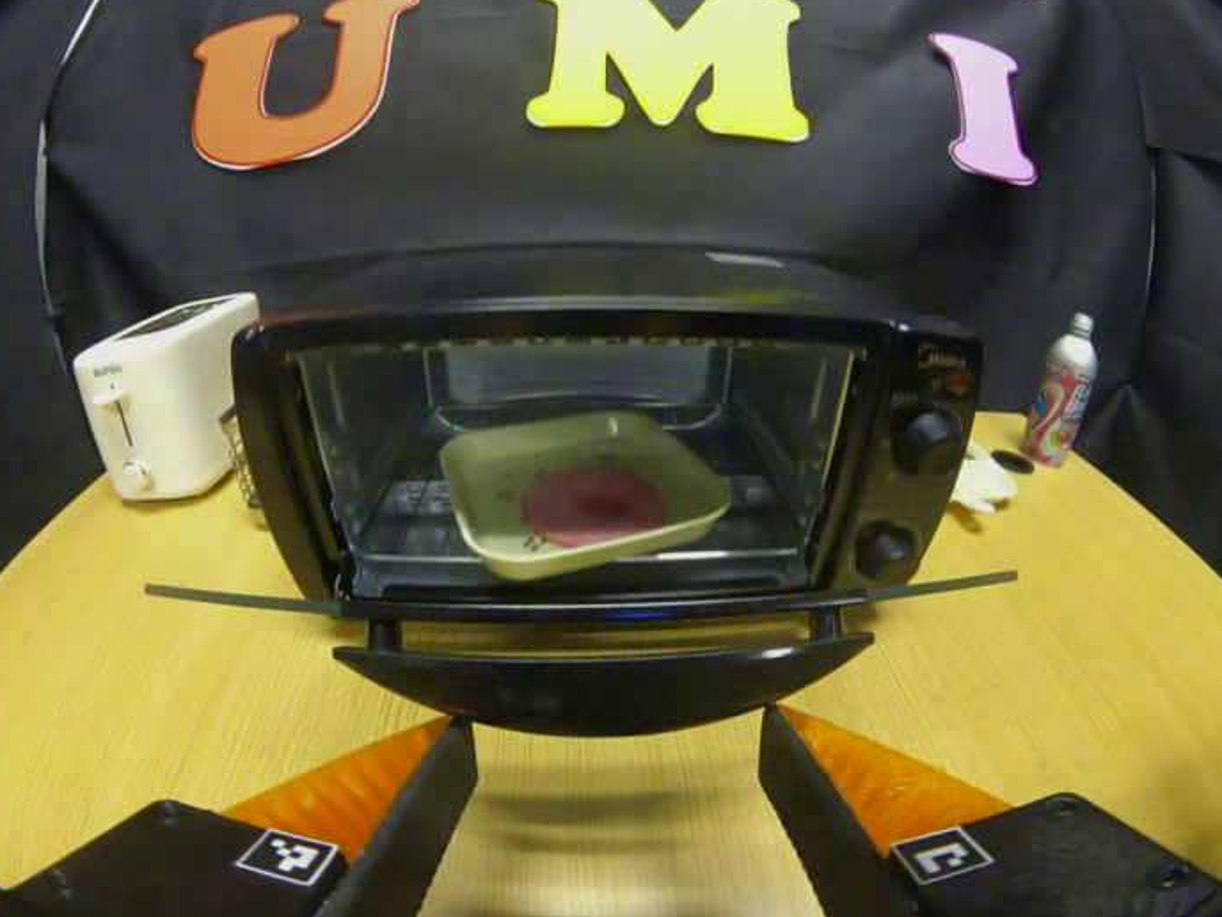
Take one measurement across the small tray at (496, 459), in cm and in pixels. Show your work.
Physical size ≈ 14.0 cm
Edge pixels: (457, 516), (699, 459)
Size in pixels = sqrt((699 - 457)^2 + (516 - 459)^2) = 249 px
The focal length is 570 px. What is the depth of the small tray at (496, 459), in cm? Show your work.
Distance from the camera = focal length * physical size / size in pixels = 570 * 14.0 / 249 = 32.0 cm
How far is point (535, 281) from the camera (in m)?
0.245
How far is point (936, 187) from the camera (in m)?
0.578
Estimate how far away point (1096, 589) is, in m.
0.319
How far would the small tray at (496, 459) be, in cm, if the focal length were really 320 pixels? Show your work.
Distance from the camera = focal length * physical size / size in pixels = 320 * 14.0 / 249 = 18.0 cm
